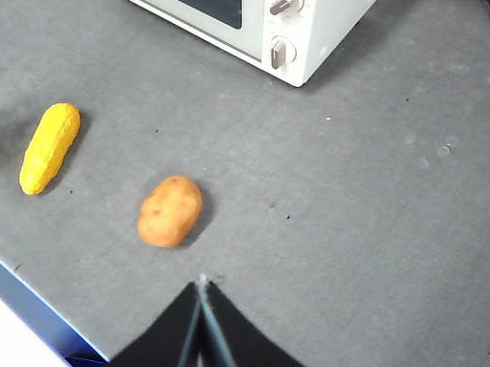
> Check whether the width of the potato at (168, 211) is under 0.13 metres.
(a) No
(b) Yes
b
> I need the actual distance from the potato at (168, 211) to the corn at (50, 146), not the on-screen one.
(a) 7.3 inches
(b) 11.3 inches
a
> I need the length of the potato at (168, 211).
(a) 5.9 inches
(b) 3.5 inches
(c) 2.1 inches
b
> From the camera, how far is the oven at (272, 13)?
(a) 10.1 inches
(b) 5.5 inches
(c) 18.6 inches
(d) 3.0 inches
c
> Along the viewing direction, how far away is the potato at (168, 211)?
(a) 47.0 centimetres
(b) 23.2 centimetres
a
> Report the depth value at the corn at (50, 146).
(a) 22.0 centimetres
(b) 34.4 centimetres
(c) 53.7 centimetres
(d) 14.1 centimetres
c
